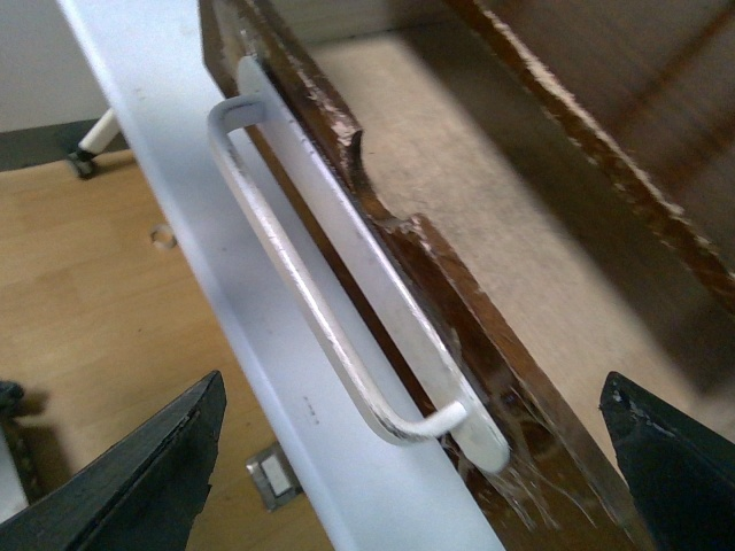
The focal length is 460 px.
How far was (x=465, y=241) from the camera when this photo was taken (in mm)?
253

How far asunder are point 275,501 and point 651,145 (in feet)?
3.107

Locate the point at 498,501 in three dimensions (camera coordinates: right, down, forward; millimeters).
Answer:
(51, 85, 175)

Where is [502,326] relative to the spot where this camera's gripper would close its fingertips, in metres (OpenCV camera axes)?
(0.035, -0.008, 0.046)

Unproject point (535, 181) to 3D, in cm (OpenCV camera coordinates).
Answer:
(10.5, -6.2, 28.5)

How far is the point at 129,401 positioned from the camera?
94.1 cm

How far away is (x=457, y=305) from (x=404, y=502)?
20.2cm

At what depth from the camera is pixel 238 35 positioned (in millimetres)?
209

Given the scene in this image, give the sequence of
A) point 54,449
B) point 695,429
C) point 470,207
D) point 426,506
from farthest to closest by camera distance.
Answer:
1. point 54,449
2. point 426,506
3. point 470,207
4. point 695,429

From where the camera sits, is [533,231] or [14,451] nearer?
[533,231]

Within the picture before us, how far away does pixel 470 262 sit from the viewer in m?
0.248

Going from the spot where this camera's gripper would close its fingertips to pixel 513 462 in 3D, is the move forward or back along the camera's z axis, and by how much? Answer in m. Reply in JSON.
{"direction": "forward", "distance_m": 0.056}

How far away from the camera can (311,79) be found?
0.172 metres

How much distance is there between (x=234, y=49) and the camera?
0.223 meters

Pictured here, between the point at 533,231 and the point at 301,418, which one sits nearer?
the point at 533,231

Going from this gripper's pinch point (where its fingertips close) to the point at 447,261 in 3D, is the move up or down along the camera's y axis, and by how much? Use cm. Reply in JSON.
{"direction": "up", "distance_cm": 2.9}

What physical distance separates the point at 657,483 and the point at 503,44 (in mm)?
190

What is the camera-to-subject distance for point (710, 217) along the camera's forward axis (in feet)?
0.586

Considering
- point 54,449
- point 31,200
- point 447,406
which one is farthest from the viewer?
point 31,200

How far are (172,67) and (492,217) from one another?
34.1 centimetres

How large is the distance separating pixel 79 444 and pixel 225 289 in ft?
2.549

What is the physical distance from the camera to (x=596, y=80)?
0.204 m

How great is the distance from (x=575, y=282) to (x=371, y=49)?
0.658ft

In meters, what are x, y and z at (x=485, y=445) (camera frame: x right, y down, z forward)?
(0.042, 0.059, 0.161)

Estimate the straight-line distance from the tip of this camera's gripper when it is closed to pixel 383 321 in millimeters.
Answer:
85

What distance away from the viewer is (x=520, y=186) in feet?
0.919
